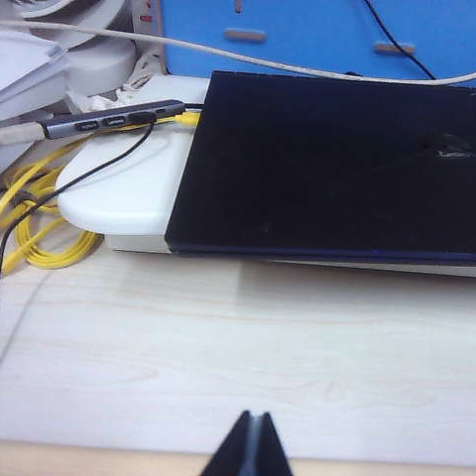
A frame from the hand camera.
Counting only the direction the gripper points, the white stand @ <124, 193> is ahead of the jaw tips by 220 mm.
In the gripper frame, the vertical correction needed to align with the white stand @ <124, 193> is 43 mm down.
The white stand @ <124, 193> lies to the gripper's left.
